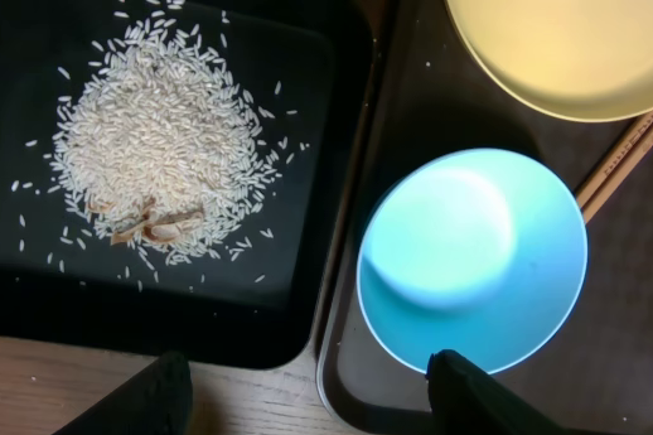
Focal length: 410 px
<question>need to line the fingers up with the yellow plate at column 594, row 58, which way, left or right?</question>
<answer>right</answer>
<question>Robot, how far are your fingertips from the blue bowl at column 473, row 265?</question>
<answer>0.189 metres</answer>
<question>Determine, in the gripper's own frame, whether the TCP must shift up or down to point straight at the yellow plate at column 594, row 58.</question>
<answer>up</answer>
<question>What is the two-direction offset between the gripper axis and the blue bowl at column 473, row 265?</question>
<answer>0.103 metres to the right / 0.060 metres down</answer>
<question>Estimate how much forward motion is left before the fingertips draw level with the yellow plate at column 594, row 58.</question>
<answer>0.181 metres</answer>
